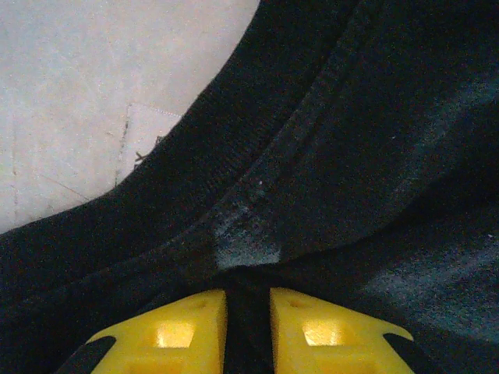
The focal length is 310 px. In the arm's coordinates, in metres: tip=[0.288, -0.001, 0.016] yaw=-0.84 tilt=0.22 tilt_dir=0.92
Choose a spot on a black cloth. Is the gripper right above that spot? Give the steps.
Black cloth: pixel (328, 171)
Where the gripper would land: (247, 303)
Offset right in the image ≈ 0.022 m
Offset up in the image ≈ 0.041 m
Image right, in the arm's axes = (cos(yaw), sin(yaw)) = (cos(-0.84), sin(-0.84)) = (0.667, -0.745)
Image up, in the arm's axes = (-sin(yaw), cos(yaw)) = (0.745, 0.667)
Move = offset right × image right + offset up × image up = 0.022 × (0.667, -0.745) + 0.041 × (0.745, 0.667) = (0.045, 0.011) m
Target = tip + move = (0.288, -0.001) + (0.045, 0.011) = (0.333, 0.010) m
Distance to move = √(0.045² + 0.011²) = 0.046 m
Lined up (within 0.02 m)? 0.046 ≥ 0.02, so no
